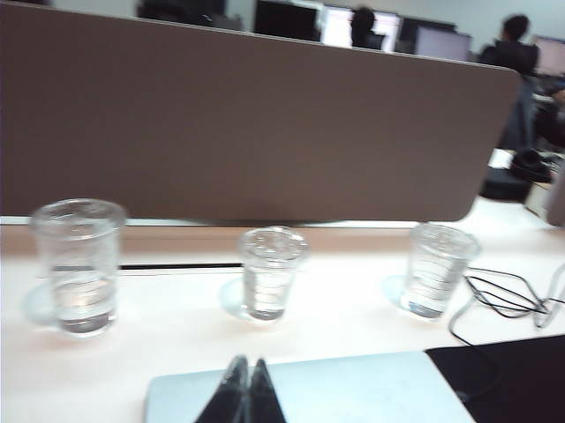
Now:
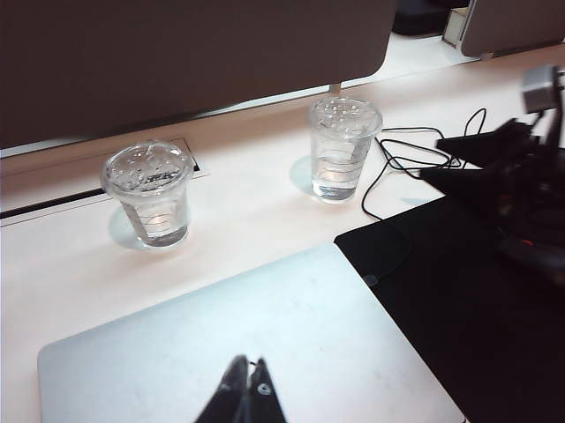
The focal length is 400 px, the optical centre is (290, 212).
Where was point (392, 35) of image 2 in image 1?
[477, 195]
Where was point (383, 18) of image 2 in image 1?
[475, 175]
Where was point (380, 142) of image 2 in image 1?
[467, 277]
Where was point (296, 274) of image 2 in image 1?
[387, 371]
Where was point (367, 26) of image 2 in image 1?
[460, 179]
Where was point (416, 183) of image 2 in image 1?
[503, 320]
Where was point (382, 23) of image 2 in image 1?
[474, 179]
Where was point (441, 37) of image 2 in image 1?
[523, 205]
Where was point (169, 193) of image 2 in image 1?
[287, 269]
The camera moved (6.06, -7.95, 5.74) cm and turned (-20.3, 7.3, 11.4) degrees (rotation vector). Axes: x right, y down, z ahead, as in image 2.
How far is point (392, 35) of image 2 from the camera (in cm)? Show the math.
In image 1: (477, 195)
Lens distortion: small
Without the rotation = (477, 195) rotated by (20.3, -7.3, -11.4) degrees = (411, 15)
Parallax in y = 15 - 35 = -20 px
Pixels from centre = 15 - 212 = -197 px
Depth = (focal length * move down - pixels from centre * move ahead) / parallax = (400 * (-7.95) - (-197) * 5.74) / (-20) = (-3180 - (-1130.78)) / (-20) = -2049.22 / (-20) = 102.5 cm
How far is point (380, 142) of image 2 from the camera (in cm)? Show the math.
In image 1: (467, 277)
Lens distortion: small
Without the rotation = (467, 277) rotated by (20.3, -7.3, -11.4) degrees = (407, 104)
Parallax in y = 104 - 142 = -38 px
Pixels from centre = 104 - 212 = -108 px
Depth = (focal length * move down - pixels from centre * move ahead) / parallax = (400 * (-7.95) - (-108) * 5.74) / (-38) = (-3180 - (-619.92)) / (-38) = -2560.08 / (-38) = 67.4 cm
